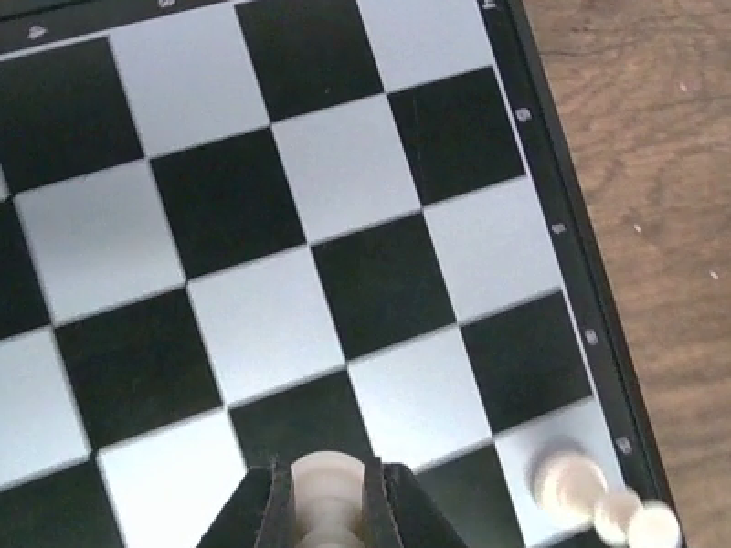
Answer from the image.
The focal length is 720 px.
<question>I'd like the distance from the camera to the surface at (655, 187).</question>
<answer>226 mm</answer>
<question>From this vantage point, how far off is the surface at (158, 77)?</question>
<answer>171 mm</answer>
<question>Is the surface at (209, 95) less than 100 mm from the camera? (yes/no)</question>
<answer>no</answer>
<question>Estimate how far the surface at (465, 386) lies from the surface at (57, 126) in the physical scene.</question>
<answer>121 mm</answer>
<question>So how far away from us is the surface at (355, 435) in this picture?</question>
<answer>182 mm</answer>
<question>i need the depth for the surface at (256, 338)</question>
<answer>176 mm</answer>
